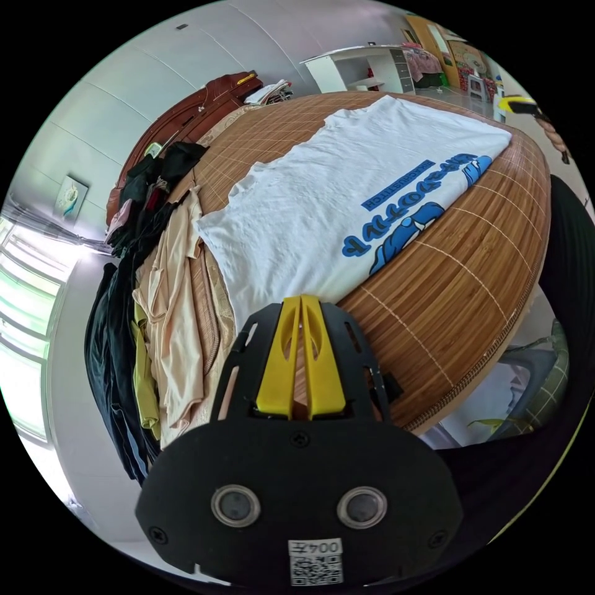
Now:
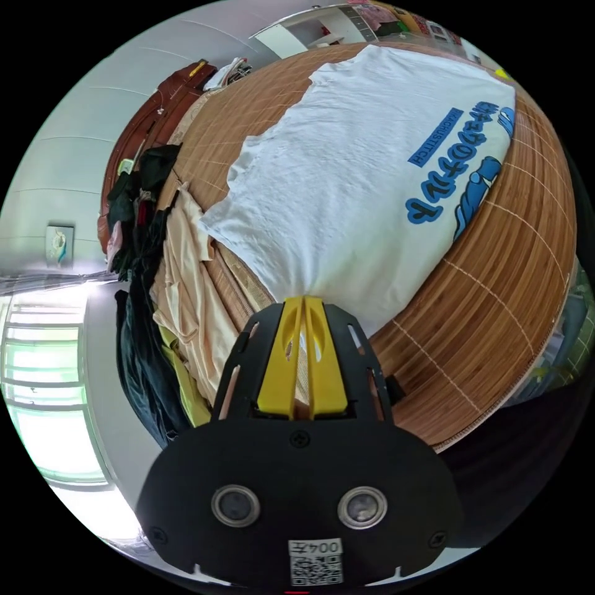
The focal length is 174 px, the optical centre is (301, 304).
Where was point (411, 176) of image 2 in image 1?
[358, 217]
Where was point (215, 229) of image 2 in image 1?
[205, 232]
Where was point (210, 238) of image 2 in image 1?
[200, 239]
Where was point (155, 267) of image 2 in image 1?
[148, 251]
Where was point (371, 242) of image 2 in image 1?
[310, 264]
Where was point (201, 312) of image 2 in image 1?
[173, 299]
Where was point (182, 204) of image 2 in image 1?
[188, 204]
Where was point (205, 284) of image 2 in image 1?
[184, 277]
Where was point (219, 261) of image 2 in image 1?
[201, 261]
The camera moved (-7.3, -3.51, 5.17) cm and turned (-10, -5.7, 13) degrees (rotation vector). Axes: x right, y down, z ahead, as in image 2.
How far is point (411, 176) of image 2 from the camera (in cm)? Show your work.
Same point in image 1: (358, 217)
Lens distortion: too large to triangulate
Depth by eye ≈ 17.6 cm
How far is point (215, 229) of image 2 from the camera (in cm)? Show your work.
Same point in image 1: (205, 232)
Lens distortion: too large to triangulate
Depth by eye ≈ 39.0 cm
